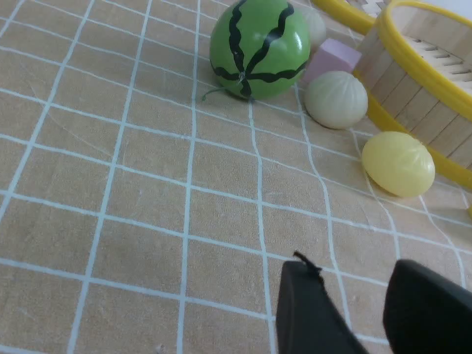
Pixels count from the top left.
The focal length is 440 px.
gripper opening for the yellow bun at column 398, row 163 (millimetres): 54
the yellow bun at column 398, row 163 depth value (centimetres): 32.2
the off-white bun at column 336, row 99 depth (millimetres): 362
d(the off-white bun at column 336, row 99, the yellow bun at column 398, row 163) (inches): 2.9
